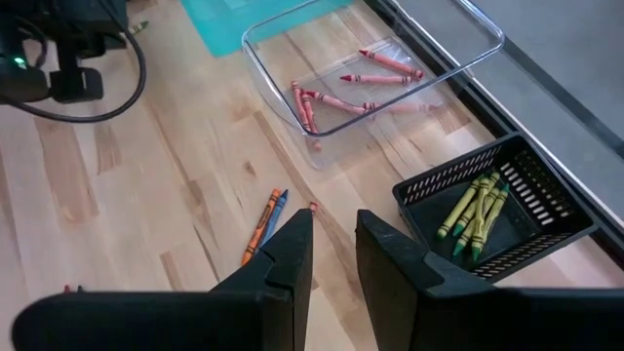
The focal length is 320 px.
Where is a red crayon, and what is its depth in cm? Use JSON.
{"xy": [382, 58], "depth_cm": 42.7}
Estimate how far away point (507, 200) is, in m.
0.344
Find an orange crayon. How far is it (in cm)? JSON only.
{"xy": [269, 206], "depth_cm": 34.8}
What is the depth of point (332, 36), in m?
0.457
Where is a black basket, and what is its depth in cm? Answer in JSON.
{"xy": [542, 220], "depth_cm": 32.6}
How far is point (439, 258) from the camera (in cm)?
7.2
